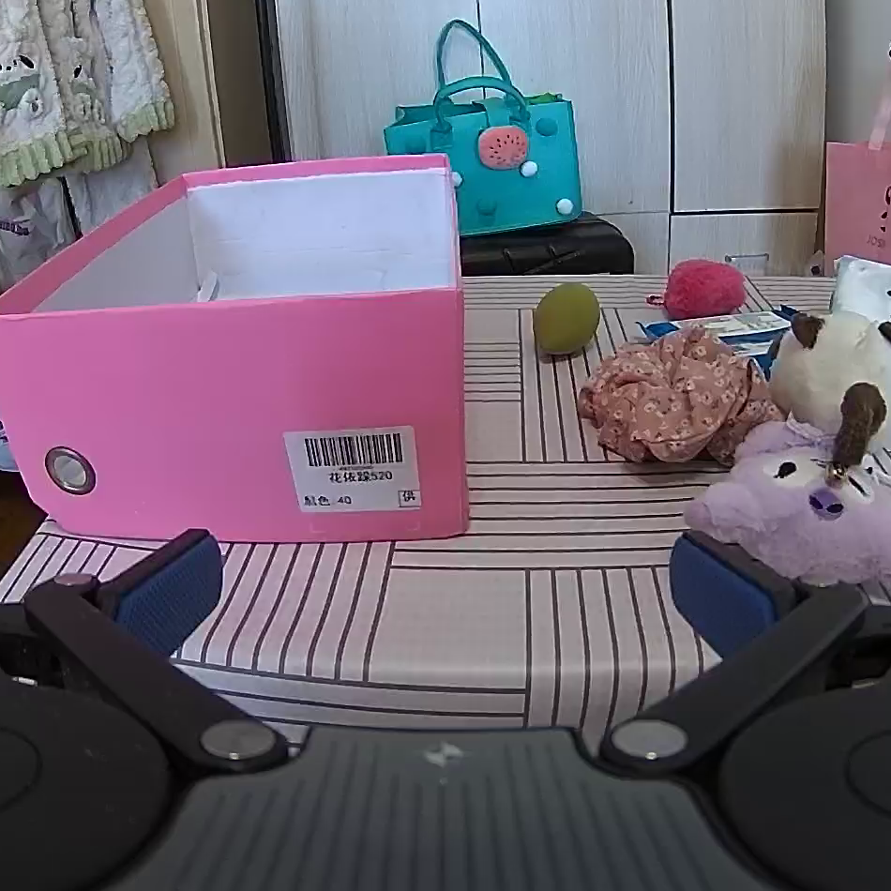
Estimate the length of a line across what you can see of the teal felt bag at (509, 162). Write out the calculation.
True size ≈ 29.5 cm
Opposite edges: (433, 103), (576, 215)
Size in pixels = √((576 − 433)² + (215 − 103)²) = 182 px
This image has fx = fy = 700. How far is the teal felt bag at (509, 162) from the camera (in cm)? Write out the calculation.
Depth = focal length × true size ÷ size in pixels = 700 × 29.5 ÷ 182 = 113.5 cm
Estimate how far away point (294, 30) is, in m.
1.116
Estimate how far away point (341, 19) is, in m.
1.114
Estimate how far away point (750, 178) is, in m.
1.265
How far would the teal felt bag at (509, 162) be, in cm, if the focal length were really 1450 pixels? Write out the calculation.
Depth = focal length × true size ÷ size in pixels = 1450 × 29.5 ÷ 182 = 235.0 cm
